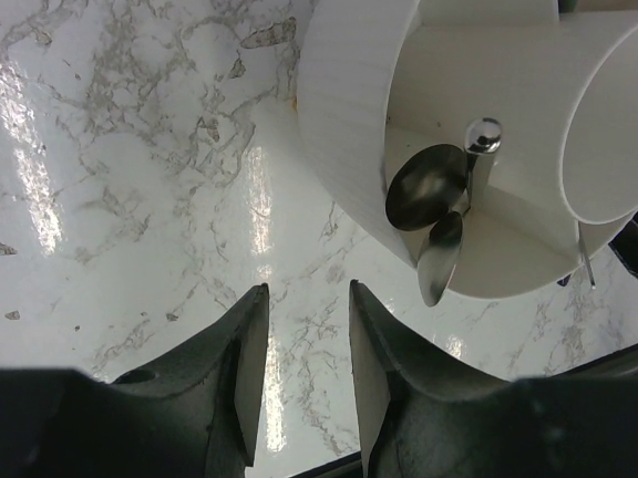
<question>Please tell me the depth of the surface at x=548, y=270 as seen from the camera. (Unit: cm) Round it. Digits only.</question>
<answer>19</answer>
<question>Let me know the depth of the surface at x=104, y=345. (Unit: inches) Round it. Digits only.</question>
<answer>9</answer>
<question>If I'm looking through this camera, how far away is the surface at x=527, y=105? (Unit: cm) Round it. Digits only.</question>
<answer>13</answer>
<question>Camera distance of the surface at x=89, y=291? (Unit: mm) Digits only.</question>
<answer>204</answer>
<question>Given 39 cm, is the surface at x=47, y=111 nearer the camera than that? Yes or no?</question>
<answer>yes</answer>
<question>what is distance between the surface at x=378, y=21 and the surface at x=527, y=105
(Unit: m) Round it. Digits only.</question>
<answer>0.05</answer>
